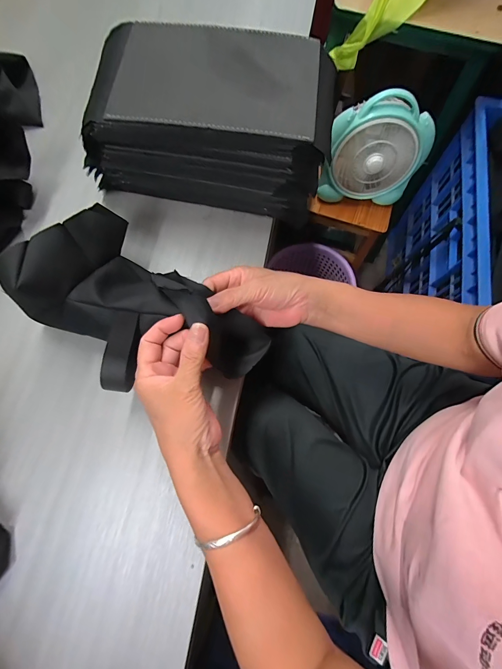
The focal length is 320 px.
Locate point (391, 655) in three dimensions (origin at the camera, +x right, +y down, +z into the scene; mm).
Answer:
(155, 353, 350)

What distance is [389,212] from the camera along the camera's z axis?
0.828 meters

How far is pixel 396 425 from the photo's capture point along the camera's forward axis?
1.568 ft

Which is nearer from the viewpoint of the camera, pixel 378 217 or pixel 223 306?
pixel 223 306

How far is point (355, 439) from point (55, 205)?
58.2 cm

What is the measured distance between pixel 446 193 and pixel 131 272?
85.4cm

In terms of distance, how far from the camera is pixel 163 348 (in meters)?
0.324

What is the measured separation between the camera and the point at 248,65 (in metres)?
0.356

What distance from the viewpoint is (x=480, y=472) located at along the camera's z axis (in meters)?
0.255

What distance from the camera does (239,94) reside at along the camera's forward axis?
1.134 feet

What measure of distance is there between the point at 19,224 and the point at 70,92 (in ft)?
0.873

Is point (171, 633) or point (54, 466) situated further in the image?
point (54, 466)

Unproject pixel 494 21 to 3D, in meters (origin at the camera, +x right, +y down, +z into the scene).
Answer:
(0.444, -0.570, 0.579)

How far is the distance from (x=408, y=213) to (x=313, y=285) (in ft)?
2.954

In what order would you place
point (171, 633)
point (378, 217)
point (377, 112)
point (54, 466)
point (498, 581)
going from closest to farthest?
point (498, 581), point (171, 633), point (54, 466), point (377, 112), point (378, 217)

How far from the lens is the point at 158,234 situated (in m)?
0.463

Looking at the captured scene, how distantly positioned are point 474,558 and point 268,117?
1.363 ft

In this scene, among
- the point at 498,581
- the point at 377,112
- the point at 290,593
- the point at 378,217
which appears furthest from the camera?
the point at 378,217

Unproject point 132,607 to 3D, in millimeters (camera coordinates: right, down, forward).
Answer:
(-122, 279, 325)

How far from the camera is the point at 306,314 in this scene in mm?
369

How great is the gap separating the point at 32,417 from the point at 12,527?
11.7cm

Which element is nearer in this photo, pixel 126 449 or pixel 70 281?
pixel 70 281

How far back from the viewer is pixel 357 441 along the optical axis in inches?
19.70
